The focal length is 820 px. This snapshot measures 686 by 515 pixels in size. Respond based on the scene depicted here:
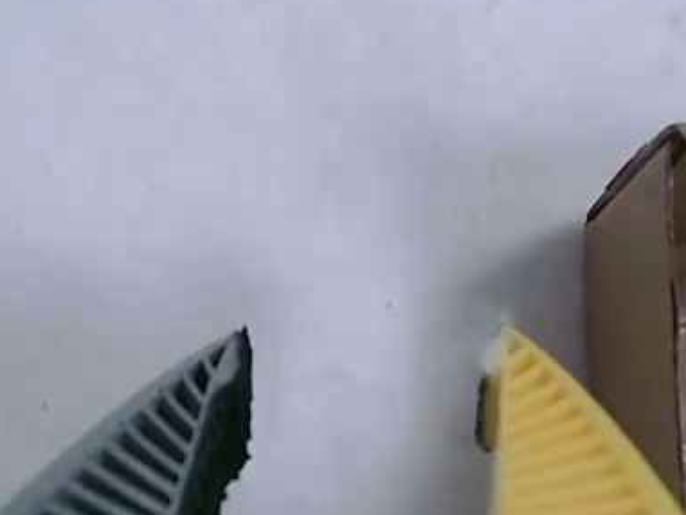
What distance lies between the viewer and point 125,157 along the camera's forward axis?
20.1cm

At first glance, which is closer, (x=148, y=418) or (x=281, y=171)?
(x=148, y=418)

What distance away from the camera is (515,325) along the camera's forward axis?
198 mm

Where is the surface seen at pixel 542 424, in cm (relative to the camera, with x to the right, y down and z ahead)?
(2.6, 2.2, 11.0)

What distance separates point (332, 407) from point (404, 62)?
0.090 m

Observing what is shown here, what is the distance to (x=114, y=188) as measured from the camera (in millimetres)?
199

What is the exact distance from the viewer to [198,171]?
0.660ft

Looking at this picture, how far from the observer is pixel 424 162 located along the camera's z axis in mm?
206

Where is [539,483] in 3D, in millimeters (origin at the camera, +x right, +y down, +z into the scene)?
(23, 27, 100)

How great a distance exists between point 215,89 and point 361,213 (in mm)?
49

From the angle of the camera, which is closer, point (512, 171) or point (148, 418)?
point (148, 418)

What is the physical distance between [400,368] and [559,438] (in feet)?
0.288

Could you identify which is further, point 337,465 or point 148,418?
point 337,465

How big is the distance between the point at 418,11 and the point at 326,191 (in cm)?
5.6

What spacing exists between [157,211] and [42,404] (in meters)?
0.052

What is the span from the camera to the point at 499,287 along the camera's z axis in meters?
0.200

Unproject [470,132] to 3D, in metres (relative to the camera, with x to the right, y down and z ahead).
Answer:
(0.032, -0.032, 0.209)

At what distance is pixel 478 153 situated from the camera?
20.7cm

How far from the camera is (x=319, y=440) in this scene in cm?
18.9

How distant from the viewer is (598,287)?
0.608ft

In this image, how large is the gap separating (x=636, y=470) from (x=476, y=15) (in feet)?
0.477
